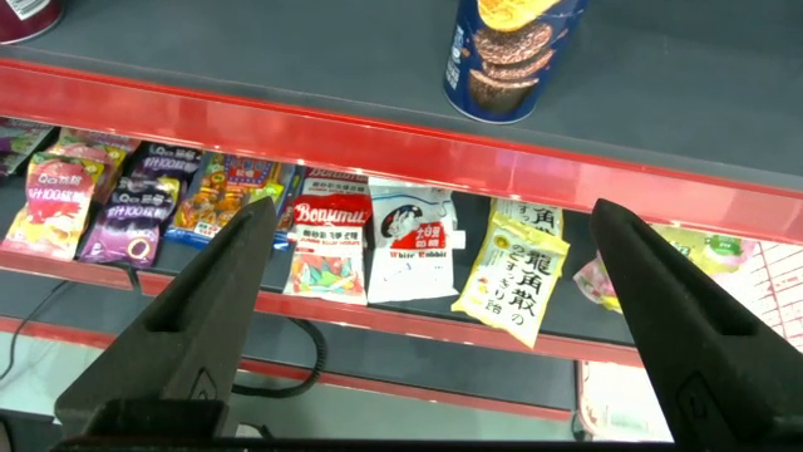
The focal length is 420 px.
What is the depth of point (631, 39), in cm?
32.5
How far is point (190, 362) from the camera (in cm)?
7.5
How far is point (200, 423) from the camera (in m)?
0.063
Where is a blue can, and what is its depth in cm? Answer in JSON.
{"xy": [510, 57], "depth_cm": 22.2}
